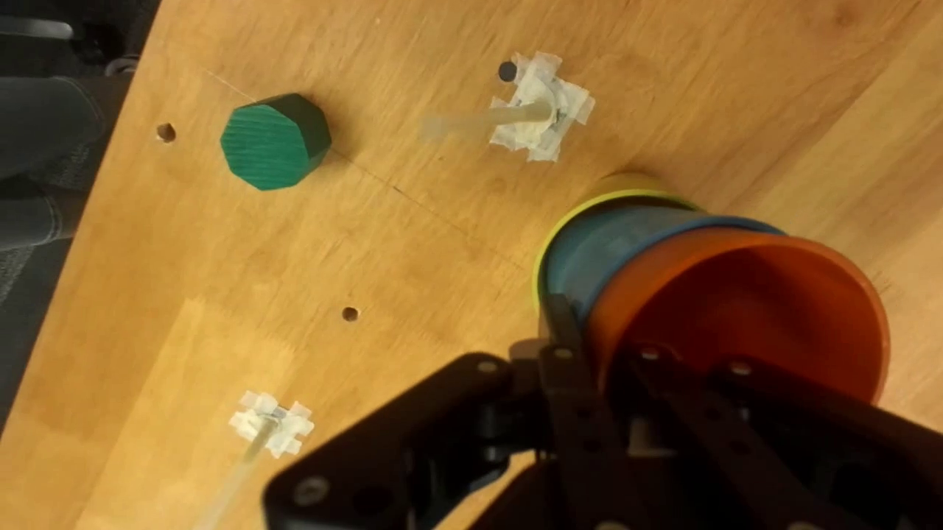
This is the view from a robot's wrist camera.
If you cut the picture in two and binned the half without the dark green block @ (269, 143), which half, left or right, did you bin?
right
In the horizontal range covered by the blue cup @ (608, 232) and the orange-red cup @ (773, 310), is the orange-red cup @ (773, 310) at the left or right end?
right
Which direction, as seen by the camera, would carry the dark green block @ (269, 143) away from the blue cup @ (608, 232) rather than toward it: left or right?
left
